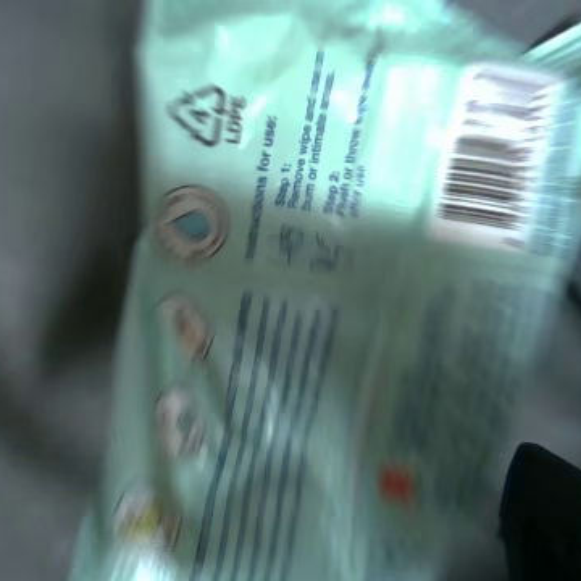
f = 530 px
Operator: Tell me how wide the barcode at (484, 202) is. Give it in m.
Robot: 0.016 metres
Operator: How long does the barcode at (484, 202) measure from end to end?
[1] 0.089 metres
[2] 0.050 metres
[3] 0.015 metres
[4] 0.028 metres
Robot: 4
